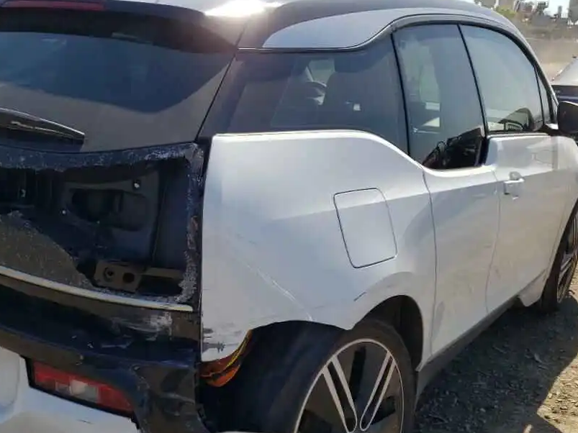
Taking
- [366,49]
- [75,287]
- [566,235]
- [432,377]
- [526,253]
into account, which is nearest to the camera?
[75,287]

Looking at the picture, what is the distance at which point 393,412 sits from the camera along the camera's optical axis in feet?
8.21

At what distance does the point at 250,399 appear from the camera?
1846mm

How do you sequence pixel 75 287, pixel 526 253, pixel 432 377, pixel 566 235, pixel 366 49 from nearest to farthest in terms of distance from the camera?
pixel 75 287, pixel 366 49, pixel 432 377, pixel 526 253, pixel 566 235

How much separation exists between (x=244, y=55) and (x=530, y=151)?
1.99 meters

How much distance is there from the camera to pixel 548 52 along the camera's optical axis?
4941 cm

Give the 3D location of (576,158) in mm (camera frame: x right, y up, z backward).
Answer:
(1668, 334, -4220)

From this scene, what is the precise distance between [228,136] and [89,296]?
21.3 inches

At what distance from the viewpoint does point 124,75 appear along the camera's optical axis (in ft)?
6.46

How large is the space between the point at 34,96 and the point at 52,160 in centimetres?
30

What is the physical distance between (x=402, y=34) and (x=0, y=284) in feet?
5.42

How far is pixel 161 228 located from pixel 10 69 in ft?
2.73

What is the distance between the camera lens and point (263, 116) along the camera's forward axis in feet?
6.32

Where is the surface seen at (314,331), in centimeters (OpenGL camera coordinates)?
(7, -33, -198)

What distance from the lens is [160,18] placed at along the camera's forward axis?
205 cm

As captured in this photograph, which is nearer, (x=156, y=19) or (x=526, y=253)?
(x=156, y=19)

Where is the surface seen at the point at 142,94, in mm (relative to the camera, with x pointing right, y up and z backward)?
(-397, 331, -1898)

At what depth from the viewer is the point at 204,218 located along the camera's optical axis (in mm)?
1698

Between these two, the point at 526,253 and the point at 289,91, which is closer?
the point at 289,91

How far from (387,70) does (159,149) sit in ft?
3.48

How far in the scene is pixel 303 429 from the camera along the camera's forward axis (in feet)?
6.79

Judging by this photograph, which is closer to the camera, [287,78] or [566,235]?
[287,78]

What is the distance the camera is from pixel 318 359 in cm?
196
